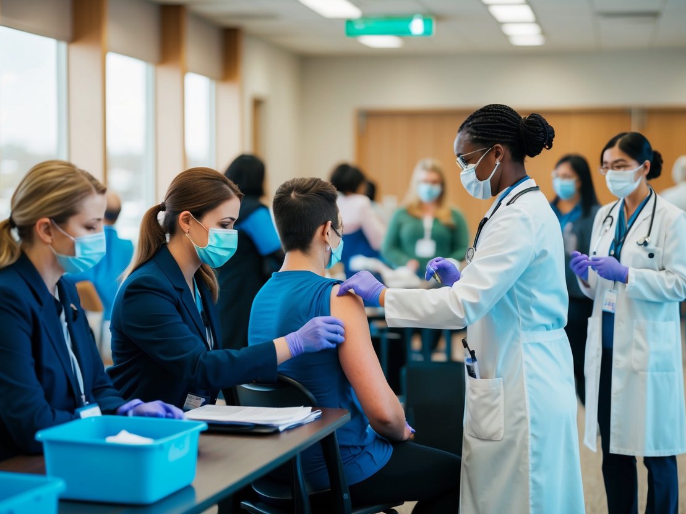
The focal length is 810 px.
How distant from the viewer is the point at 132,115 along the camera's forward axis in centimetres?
694

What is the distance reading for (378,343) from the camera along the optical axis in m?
5.00

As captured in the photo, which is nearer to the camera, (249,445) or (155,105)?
(249,445)

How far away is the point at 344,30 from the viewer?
25.9 feet

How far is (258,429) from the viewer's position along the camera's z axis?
173 cm

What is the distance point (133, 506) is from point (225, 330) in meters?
2.31

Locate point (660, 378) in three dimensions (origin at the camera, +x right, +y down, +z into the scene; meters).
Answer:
(1.04, 0.40, 2.62)

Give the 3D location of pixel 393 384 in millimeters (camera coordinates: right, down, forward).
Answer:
(292, 744, 4691)

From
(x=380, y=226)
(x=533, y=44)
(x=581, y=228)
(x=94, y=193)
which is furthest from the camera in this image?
(x=533, y=44)

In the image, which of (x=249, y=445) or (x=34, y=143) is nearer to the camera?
(x=249, y=445)

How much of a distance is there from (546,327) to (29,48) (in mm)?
4735

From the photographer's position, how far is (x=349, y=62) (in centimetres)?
972

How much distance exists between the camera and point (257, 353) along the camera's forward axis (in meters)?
1.90

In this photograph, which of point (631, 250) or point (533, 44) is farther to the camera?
point (533, 44)

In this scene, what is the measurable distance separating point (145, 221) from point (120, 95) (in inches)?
192

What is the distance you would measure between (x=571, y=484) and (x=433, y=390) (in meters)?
0.62

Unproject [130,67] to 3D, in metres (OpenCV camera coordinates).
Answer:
(-1.81, -1.62, 6.88)

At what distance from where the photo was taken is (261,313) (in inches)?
84.1

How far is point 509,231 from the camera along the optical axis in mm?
2017

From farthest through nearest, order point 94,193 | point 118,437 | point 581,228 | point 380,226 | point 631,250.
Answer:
point 380,226 → point 581,228 → point 631,250 → point 94,193 → point 118,437

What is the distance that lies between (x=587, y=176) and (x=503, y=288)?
228cm

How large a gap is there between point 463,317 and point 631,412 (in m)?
0.97

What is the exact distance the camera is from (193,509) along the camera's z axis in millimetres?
1297
